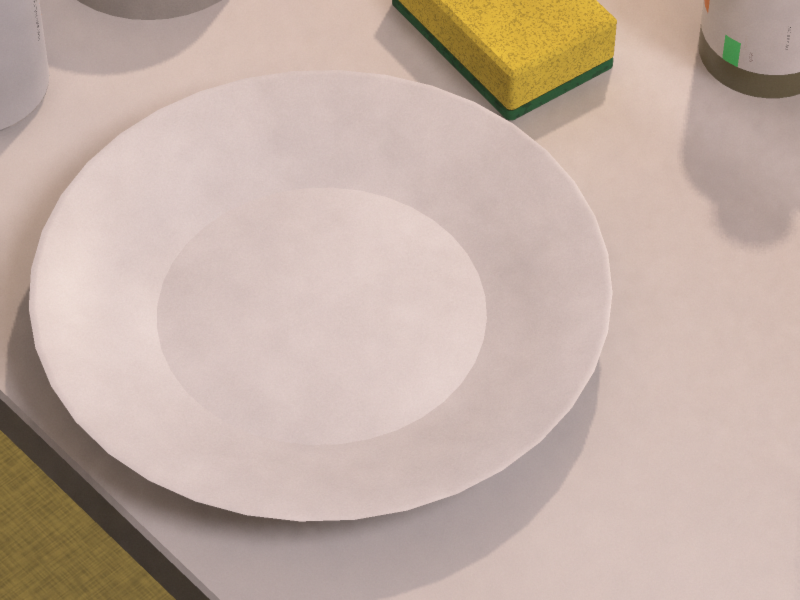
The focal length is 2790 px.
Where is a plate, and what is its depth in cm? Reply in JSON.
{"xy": [320, 295], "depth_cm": 115.2}
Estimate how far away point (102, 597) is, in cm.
216.5
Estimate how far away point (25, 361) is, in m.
1.135
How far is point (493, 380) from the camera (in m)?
1.120
